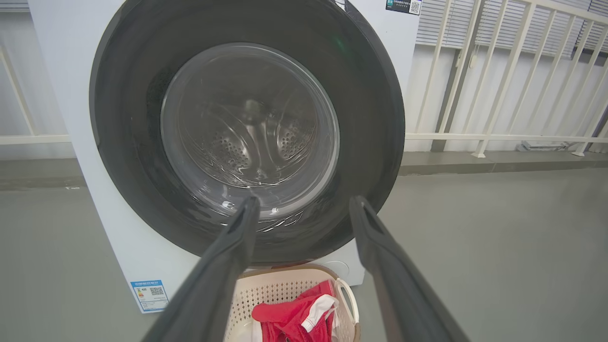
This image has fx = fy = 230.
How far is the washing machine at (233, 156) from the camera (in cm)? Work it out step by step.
Actual size: about 58.1 cm
Edges: (77, 156), (401, 156)
Size in the image = 401 - 77 = 324 px
Distance from the camera = focal length * actual size / size in the image = 230 * 58.1 / 324 = 41.2 cm
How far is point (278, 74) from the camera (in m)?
0.415
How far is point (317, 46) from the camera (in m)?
0.368
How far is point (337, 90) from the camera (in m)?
0.413
